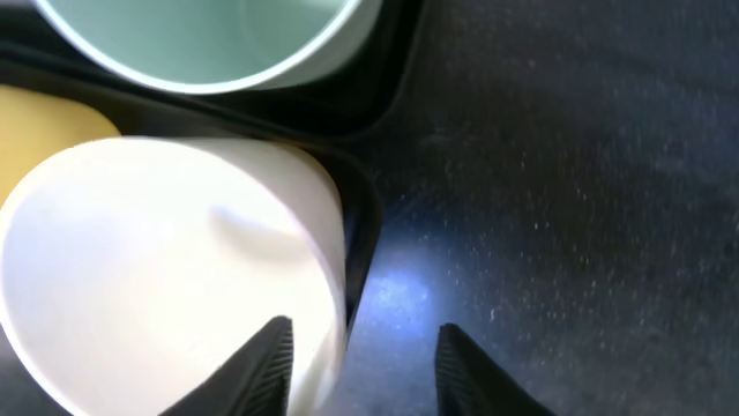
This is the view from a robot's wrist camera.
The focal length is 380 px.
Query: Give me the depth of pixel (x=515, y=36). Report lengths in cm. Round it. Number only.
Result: 13
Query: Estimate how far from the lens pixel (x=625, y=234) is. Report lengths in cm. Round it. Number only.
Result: 15
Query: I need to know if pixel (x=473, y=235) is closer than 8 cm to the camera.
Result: No.
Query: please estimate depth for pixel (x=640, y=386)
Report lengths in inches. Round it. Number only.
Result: 6
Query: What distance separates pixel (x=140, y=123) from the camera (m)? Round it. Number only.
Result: 0.15
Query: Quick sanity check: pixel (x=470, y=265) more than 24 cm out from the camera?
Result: No.
